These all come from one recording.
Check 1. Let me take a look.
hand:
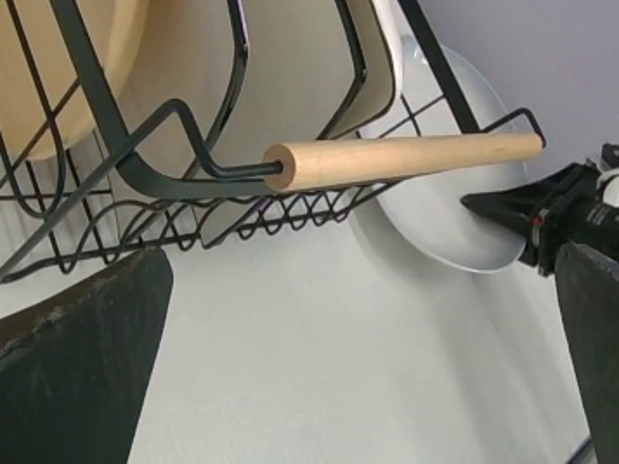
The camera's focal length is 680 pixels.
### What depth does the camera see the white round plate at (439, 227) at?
The camera is separated from the white round plate at (439, 227) by 65.8 cm.

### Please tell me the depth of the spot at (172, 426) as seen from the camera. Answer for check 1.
The spot at (172, 426) sits 40.0 cm from the camera.

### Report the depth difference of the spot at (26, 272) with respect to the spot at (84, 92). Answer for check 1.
The depth gap between the spot at (84, 92) and the farther spot at (26, 272) is 10.7 cm.

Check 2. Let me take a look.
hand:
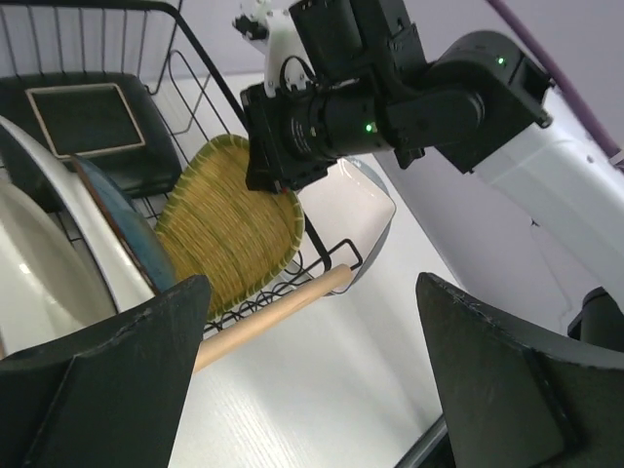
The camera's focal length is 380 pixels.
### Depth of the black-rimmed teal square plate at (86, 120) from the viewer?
The distance between the lens and the black-rimmed teal square plate at (86, 120) is 46.7 cm.

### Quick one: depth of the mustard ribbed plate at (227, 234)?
Along the camera's viewing axis, the mustard ribbed plate at (227, 234) is 44.2 cm out.

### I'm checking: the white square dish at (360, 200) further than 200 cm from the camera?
No

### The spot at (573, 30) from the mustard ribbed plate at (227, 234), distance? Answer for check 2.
The distance separating the spot at (573, 30) and the mustard ribbed plate at (227, 234) is roughly 58.1 cm.

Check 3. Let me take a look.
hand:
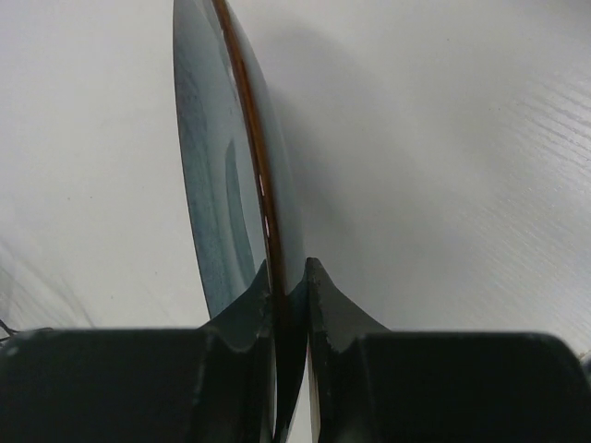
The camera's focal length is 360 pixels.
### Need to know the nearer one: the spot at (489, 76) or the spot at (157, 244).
When the spot at (489, 76) and the spot at (157, 244) are compared by distance to the camera, the closer is the spot at (489, 76).

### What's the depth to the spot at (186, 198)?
The distance between the lens and the spot at (186, 198) is 27.9 cm.

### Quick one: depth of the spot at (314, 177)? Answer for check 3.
The spot at (314, 177) lies at roughly 22.6 cm from the camera.

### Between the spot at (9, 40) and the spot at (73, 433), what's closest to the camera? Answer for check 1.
Of the spot at (9, 40) and the spot at (73, 433), the one in front from the camera's view is the spot at (73, 433).

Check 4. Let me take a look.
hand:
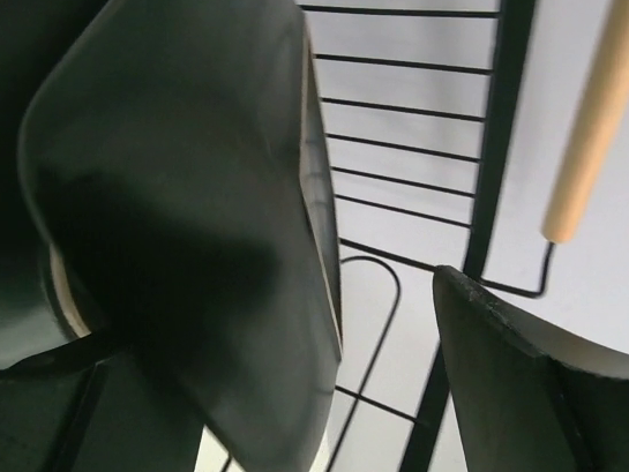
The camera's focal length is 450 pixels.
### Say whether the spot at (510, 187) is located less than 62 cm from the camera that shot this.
Yes

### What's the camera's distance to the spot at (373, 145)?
Relative to the camera, the spot at (373, 145) sits at a depth of 34.1 cm.

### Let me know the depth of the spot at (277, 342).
The range from the camera to the spot at (277, 342) is 14.4 cm.

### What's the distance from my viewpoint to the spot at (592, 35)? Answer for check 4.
The z-distance from the camera to the spot at (592, 35) is 23.9 cm.

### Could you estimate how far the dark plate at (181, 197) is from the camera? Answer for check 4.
From the look of it, the dark plate at (181, 197) is 11.3 cm from the camera.

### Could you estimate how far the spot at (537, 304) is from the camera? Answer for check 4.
Measured from the camera, the spot at (537, 304) is 35.9 cm away.

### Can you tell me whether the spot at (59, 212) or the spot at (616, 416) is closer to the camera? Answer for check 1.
Between the spot at (59, 212) and the spot at (616, 416), the one closer to the camera is the spot at (616, 416).

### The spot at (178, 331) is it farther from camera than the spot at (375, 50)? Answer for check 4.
No

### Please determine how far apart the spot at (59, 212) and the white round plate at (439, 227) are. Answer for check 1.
A straight line from the spot at (59, 212) to the white round plate at (439, 227) would be 42.4 cm long.

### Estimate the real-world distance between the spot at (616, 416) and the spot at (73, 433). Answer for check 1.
The straight-line distance between the spot at (616, 416) and the spot at (73, 433) is 8.8 cm.

